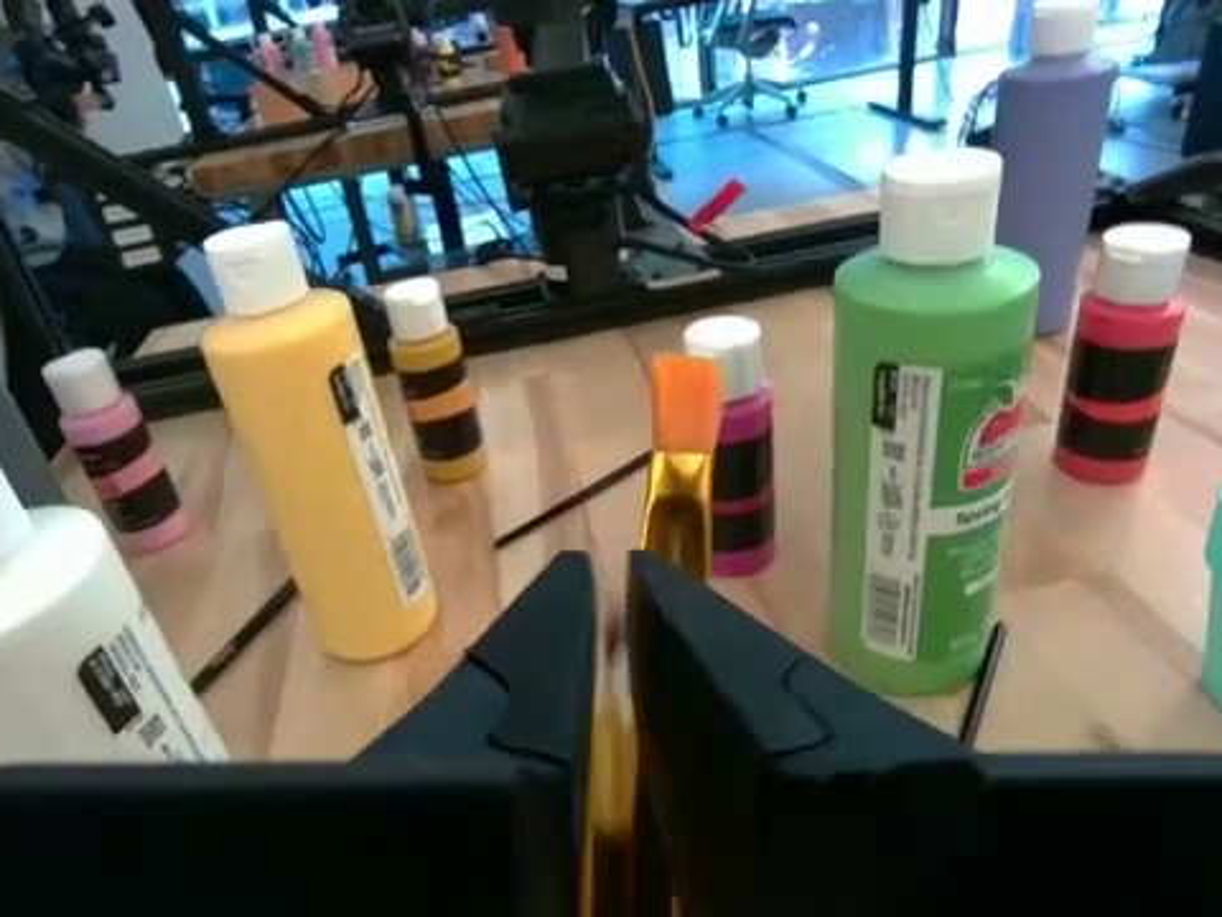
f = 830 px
Question: Give me a length estimate for the yellow bottle at (322, 477).
1. 0.164 meters
2. 0.105 meters
3. 0.255 meters
4. 0.067 meters
Answer: 1

Question: Could you figure out which of the white bottle at (24, 655) and the white cap at (940, 210) is farther away?
1. the white bottle
2. the white cap
Answer: 2

Question: Is the white cap at (940, 210)'s width bigger than 0.04 meters?
1. Yes
2. No
Answer: 2

